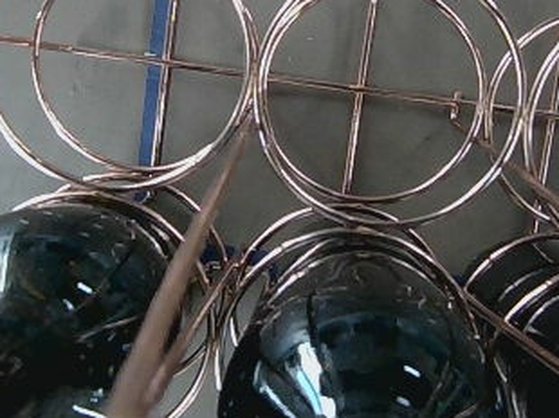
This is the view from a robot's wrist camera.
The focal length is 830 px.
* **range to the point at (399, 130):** 37.5 centimetres
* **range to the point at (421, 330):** 18.8 centimetres
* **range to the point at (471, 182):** 37.5 centimetres
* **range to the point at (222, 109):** 37.7 centimetres
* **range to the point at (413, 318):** 19.1 centimetres
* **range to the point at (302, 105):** 37.5 centimetres
